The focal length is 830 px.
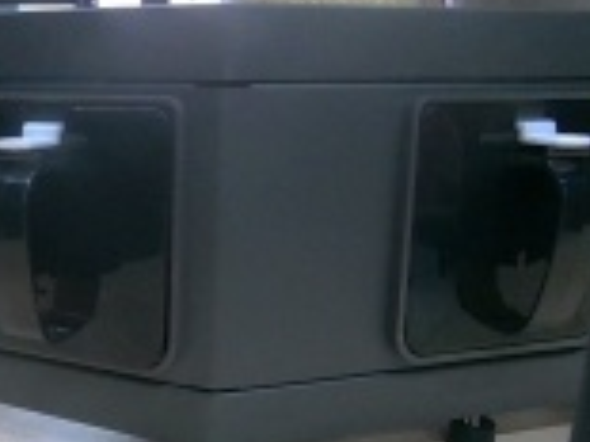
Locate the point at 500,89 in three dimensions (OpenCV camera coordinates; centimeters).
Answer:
(4.9, -3.2, 22.9)

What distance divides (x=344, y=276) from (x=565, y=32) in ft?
0.278

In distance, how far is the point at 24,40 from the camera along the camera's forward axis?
0.201 meters

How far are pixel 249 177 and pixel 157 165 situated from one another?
21 mm

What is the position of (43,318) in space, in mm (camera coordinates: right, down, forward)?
(-58, 22, 186)

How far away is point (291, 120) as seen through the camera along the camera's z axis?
19.8 centimetres

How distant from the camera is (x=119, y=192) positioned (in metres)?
0.196

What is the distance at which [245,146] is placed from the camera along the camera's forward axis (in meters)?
0.193

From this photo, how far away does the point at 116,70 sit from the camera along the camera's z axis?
19.5 cm

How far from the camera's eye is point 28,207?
177 millimetres

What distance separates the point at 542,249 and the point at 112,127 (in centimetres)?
10.8

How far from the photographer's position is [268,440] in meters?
0.209

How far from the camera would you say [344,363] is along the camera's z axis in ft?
0.719

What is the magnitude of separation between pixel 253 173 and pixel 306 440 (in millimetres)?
72
